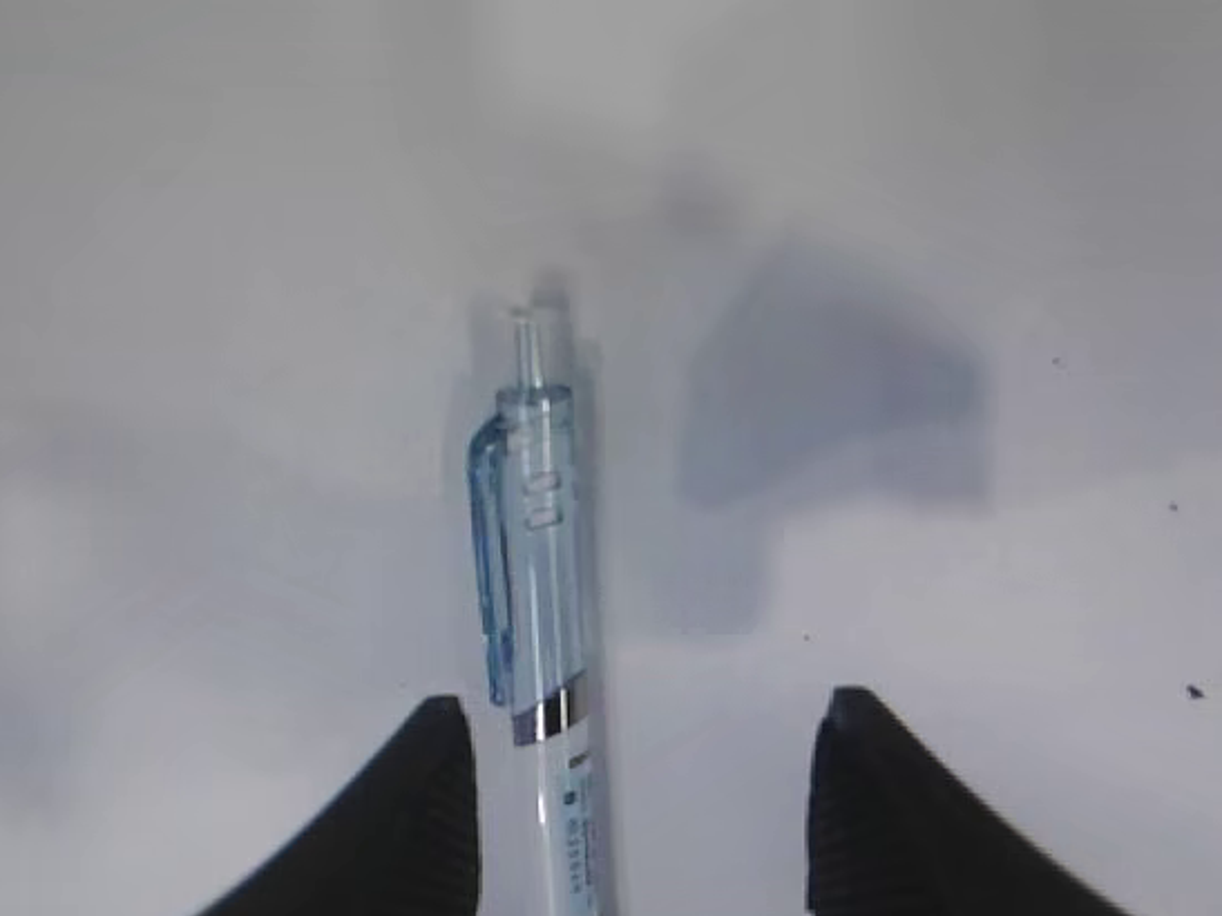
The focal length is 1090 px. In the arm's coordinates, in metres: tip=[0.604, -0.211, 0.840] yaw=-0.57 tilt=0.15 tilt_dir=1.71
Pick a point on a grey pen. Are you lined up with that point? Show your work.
Grey pen: at (523, 447)
Spot straight below the gripper: (659, 568)
Gap right in the image ≈ -0.019 m
Gap up in the image ≈ 0.020 m
Image right, in the arm's axes = (cos(yaw), sin(yaw)) = (cos(-0.57), sin(-0.57)) = (0.842, -0.540)
Image up, in the arm's axes = (-sin(yaw), cos(yaw)) = (0.540, 0.842)
Move = gap right × image right + gap up × image up = -0.019 × (0.842, -0.540) + 0.020 × (0.540, 0.842) = (-0.005, 0.027) m
Goal = tip + move = (0.604, -0.211) + (-0.005, 0.027) = (0.599, -0.184) m
Length of the move = √((-0.005)² + 0.027²) = 0.027 m
Lined up (within 0.02 m)? 0.027 ≥ 0.02, so no
